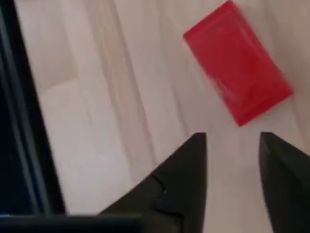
Along its longest axis, the red block at [237, 63] measures 61 mm.
To fit around the red block at [237, 63], the fingers should spread 33 mm.
